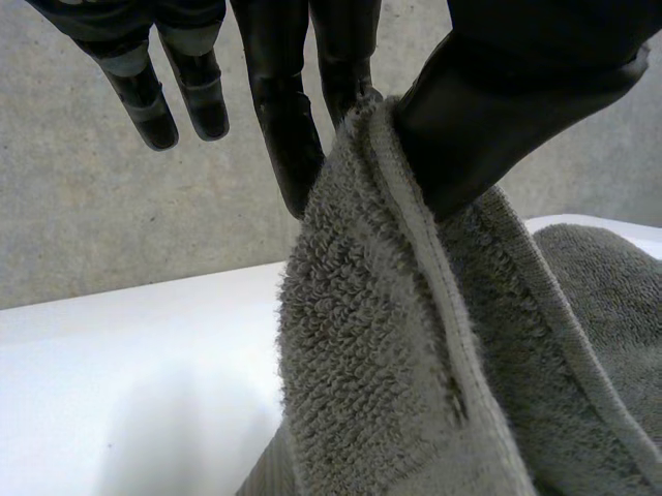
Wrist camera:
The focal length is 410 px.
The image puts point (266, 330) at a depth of 46.7 cm.
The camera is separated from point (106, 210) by 58.8 cm.
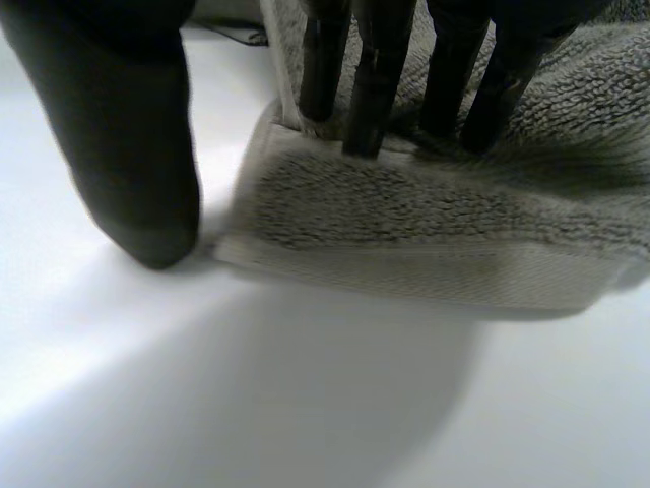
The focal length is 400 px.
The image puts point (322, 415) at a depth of 17.3 cm.
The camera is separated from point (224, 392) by 17.5 cm.
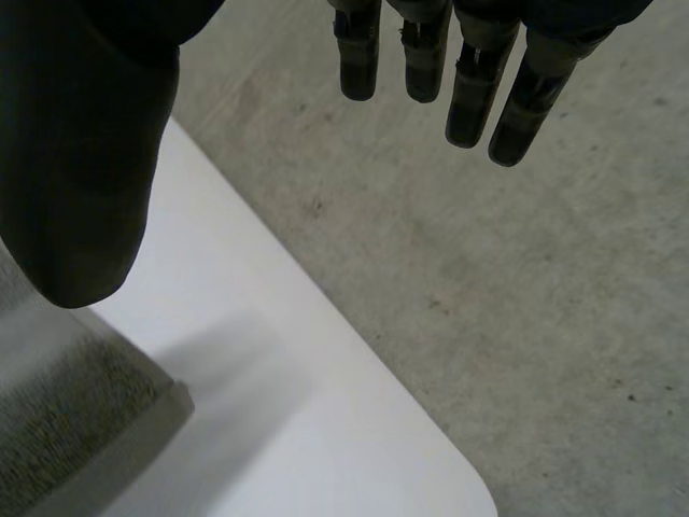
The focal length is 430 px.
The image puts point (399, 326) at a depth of 56.8 cm.
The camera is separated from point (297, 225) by 59.4 cm.
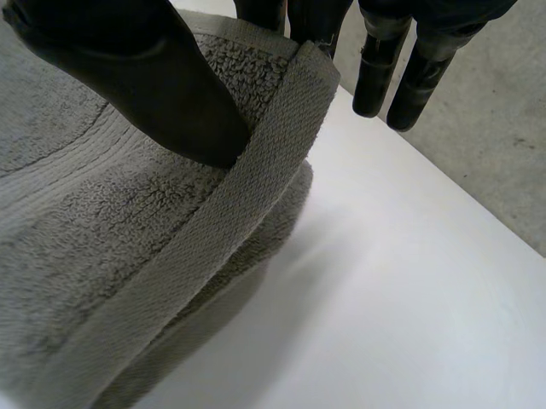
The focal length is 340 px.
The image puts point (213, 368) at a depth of 24.1 cm.
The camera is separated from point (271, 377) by 25.3 cm.
